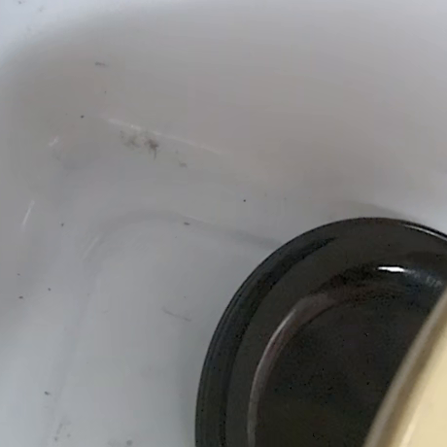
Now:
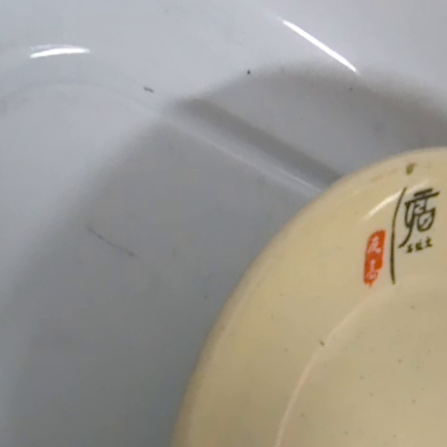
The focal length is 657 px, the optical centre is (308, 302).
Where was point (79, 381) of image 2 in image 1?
[167, 393]
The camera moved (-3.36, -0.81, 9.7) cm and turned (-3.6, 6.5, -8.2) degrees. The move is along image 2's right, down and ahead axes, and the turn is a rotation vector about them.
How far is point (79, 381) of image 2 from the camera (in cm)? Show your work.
Same point in image 1: (167, 393)
Lens distortion: small, but non-square pixels can throw off triangulation
Depth by eye ≈ 12.9 cm
